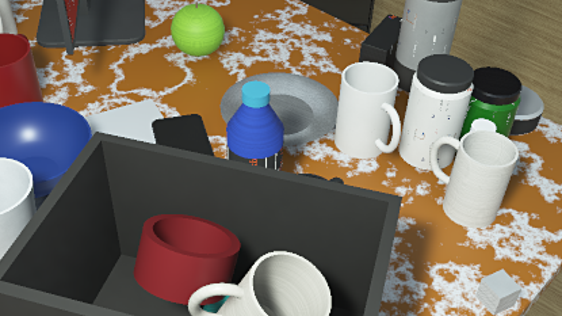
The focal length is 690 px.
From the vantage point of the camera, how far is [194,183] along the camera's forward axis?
67.1cm

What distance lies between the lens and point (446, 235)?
2.703 ft

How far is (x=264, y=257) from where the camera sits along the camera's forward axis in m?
0.58

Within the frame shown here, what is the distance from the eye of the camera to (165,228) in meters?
0.68

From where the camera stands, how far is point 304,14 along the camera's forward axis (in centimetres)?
119.8

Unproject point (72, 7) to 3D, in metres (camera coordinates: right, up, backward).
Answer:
(-0.267, 0.192, -0.892)

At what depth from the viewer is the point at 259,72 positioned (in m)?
1.06

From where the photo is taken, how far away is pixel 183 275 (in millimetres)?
614

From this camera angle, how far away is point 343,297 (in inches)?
28.38

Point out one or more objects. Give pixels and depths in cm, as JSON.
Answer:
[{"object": "mug", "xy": [367, 110], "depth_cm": 86.9}]

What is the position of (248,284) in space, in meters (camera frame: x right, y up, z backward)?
(-0.027, -0.103, -0.561)
